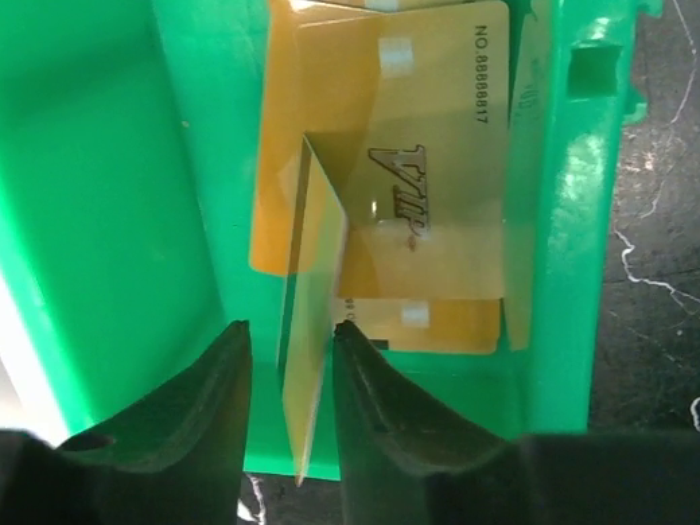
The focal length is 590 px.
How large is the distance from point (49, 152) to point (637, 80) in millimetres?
142

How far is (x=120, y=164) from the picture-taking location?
147 millimetres

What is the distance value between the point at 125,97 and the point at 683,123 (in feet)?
0.470

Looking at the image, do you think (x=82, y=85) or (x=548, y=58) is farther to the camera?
(x=82, y=85)

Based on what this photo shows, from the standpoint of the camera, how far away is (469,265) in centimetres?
17.9

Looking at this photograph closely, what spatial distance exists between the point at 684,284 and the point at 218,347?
0.136m

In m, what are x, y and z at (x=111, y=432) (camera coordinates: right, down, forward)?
(-0.032, 0.023, 0.075)

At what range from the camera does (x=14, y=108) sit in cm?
11.2

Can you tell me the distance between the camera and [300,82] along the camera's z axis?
15.9cm

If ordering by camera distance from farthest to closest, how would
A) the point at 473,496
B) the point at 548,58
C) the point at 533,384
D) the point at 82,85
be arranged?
the point at 82,85 → the point at 533,384 → the point at 548,58 → the point at 473,496

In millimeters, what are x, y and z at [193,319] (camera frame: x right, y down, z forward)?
(-52, 19, 188)

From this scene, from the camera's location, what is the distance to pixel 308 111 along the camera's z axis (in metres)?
0.163

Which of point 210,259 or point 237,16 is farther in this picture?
point 210,259

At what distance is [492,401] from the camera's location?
194 mm

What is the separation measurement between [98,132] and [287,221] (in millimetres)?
63

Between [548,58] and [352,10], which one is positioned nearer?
[548,58]

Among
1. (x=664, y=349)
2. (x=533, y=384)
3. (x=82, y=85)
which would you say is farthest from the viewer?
(x=664, y=349)

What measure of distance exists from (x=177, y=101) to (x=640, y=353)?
16.3 cm

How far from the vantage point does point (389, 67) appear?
154 millimetres

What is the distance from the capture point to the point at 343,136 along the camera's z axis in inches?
6.48

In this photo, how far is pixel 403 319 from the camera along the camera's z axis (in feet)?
0.636

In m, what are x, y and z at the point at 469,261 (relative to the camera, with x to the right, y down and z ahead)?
(0.035, 0.000, 0.178)

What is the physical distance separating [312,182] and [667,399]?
133 mm
